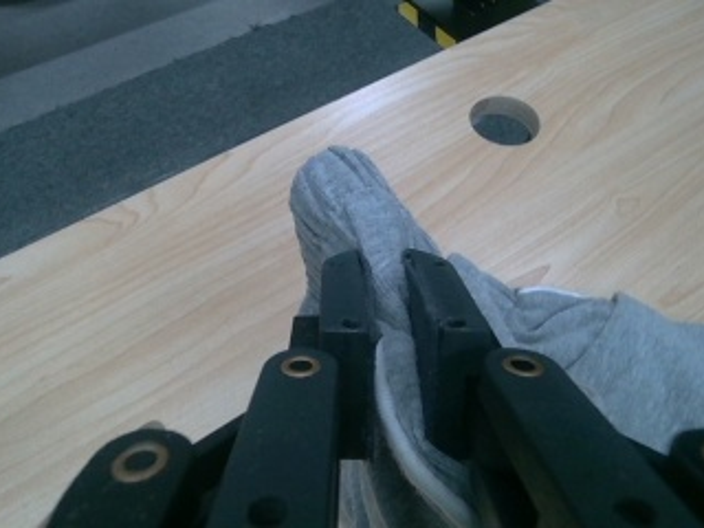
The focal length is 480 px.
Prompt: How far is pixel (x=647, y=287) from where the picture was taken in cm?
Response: About 27.8 centimeters

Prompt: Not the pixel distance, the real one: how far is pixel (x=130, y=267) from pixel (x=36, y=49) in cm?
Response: About 140.0 centimeters

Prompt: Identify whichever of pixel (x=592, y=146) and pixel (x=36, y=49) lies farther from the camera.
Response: Pixel (x=36, y=49)

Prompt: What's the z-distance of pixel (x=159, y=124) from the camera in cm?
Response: About 115.5 centimeters

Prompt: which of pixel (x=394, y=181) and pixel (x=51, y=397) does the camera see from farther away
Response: Pixel (x=394, y=181)

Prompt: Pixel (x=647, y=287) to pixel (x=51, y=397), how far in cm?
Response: About 33.3 centimeters

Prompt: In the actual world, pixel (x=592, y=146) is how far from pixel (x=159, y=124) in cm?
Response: About 107.5 centimeters

